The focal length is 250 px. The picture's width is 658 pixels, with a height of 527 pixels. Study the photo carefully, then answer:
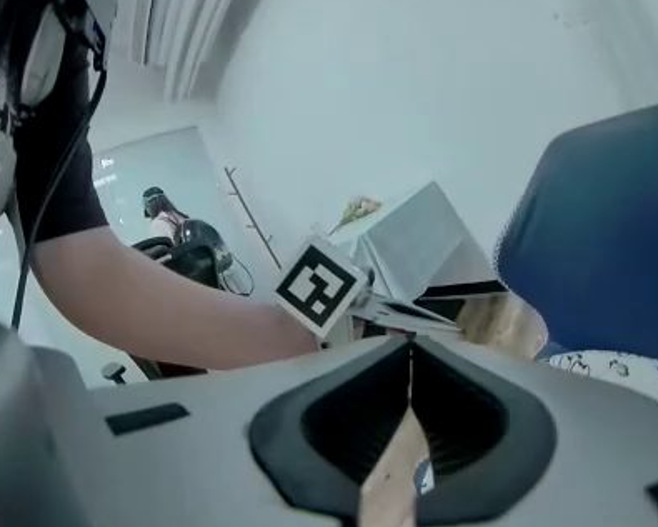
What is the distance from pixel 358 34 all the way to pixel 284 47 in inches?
28.47

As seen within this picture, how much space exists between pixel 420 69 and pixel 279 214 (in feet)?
6.296

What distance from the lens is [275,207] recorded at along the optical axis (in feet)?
8.375

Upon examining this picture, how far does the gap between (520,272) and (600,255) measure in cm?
14.3

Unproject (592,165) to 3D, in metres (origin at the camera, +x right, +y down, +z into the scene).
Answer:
(0.336, -0.118, 0.194)

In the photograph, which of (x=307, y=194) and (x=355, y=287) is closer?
(x=355, y=287)

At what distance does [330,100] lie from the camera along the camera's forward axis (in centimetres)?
141.1

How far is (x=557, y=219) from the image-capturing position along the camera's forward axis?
0.267 metres

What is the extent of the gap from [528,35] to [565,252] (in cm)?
97.8

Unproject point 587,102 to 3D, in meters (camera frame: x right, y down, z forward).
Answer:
(0.937, -0.589, 0.490)

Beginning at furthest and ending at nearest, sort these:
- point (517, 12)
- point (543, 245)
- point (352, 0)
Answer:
point (352, 0) > point (517, 12) > point (543, 245)

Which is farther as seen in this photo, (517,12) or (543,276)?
(517,12)

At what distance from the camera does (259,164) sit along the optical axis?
7.905 ft

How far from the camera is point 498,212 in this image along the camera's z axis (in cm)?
101.3

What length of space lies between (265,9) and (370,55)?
1168 mm

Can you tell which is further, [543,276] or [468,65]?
[468,65]

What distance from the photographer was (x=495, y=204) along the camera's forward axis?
3.299 feet

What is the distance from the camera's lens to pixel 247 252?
2857 mm

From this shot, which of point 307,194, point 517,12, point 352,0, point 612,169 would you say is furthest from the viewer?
point 307,194

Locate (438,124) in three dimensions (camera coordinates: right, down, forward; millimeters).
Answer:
(502, -669, 1005)

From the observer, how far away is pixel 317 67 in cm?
135.2

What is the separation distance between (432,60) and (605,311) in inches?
47.28

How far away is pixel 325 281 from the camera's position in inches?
8.48
